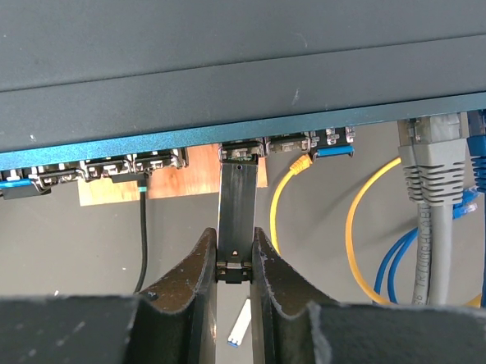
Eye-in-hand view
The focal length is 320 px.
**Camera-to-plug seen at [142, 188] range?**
36.6 cm

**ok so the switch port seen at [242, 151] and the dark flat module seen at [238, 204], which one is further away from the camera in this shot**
the dark flat module

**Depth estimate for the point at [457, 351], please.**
3.1 cm

